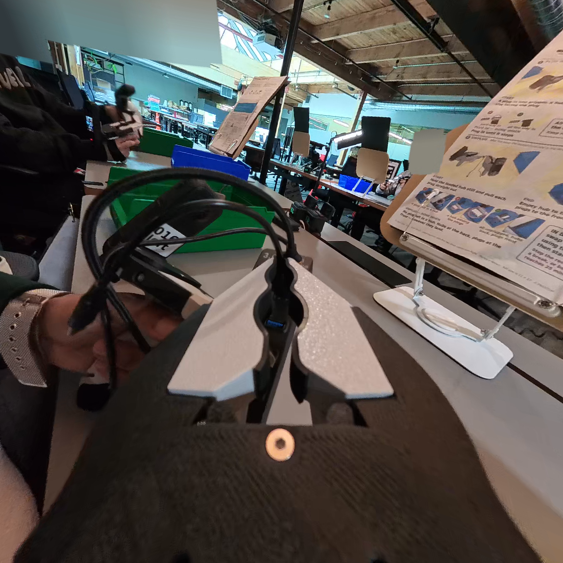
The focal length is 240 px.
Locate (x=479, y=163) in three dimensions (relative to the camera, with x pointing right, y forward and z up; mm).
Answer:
(311, 371, 185)

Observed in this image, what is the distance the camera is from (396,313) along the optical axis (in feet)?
1.496

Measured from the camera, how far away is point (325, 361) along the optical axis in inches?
2.85

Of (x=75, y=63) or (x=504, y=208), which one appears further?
(x=75, y=63)

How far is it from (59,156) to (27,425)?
92.0cm

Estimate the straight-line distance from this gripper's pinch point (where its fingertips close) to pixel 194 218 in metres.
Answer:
0.114

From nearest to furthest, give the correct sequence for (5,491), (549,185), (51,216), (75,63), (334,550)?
(334,550) → (5,491) → (549,185) → (51,216) → (75,63)

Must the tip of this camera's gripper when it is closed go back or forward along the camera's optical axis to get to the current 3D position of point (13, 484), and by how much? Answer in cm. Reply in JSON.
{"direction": "forward", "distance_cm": 3.0}

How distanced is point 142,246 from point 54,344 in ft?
0.324

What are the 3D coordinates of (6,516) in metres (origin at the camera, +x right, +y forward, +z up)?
(-0.189, 0.162, -0.161)

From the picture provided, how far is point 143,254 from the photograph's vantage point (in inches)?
7.46

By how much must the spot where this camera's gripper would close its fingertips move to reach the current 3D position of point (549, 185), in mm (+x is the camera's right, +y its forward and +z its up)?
(352, 158, 111)

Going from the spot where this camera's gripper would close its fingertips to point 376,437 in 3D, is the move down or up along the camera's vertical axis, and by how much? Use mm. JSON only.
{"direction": "down", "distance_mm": 48}

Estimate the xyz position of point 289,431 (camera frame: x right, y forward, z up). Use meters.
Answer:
(0.002, 0.052, -0.033)

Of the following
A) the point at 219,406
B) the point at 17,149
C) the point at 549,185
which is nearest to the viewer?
the point at 219,406

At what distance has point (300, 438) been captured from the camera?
0.051 meters

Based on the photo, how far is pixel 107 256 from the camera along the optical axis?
0.560 ft

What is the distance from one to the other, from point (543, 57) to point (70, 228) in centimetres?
107.3

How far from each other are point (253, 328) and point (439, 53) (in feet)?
23.244

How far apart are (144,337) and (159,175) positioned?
0.114 meters

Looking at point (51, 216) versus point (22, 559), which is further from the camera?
point (51, 216)

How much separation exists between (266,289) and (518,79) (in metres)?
0.590

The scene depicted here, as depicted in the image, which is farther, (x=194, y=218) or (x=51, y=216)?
(x=51, y=216)

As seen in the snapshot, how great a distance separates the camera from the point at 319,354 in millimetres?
74

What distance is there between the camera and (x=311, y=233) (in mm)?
780

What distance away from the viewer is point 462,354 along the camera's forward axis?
39.2cm

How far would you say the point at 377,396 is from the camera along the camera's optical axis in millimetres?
63
